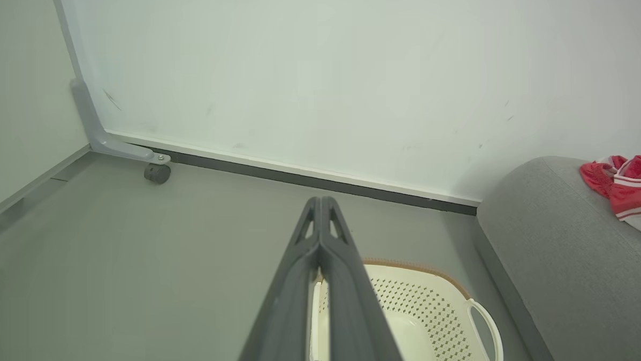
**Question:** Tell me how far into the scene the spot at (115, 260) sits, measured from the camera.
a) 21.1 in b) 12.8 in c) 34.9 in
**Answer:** a

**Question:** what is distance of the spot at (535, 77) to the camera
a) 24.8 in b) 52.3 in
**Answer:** a

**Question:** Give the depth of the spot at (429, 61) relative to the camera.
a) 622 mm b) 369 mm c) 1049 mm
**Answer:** a

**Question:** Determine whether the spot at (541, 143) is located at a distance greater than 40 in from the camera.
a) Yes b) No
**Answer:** b

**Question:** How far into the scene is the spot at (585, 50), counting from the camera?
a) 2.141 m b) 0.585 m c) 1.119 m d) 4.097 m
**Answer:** b

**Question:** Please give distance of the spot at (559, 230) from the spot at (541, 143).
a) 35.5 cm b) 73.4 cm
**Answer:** a

